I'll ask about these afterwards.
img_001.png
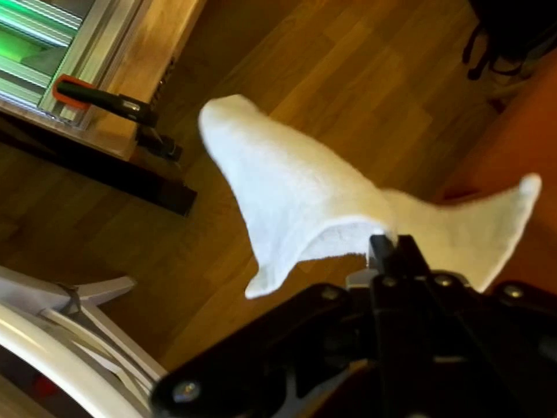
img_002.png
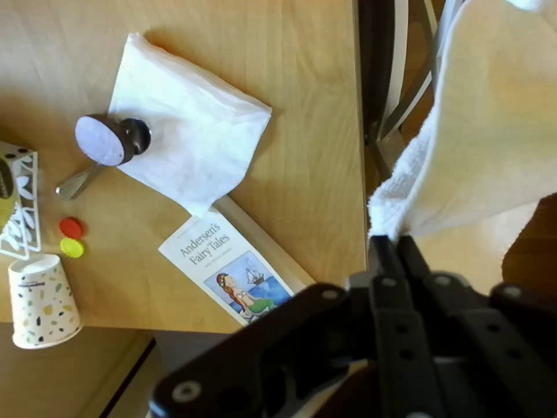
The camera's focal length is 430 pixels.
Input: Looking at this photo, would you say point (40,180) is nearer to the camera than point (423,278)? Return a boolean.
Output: False
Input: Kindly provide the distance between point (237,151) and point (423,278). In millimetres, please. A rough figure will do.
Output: 382
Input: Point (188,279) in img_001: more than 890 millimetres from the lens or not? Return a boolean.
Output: True
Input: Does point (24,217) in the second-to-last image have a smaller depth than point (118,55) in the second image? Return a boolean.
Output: False
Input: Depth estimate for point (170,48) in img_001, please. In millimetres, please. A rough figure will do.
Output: 528
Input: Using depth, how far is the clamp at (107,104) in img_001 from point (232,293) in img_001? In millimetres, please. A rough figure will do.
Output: 827
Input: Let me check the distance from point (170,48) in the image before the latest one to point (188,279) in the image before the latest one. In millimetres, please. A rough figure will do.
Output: 773
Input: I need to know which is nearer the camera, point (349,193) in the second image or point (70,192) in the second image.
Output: point (349,193) in the second image
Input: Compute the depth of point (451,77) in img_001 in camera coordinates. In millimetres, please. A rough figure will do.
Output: 1351
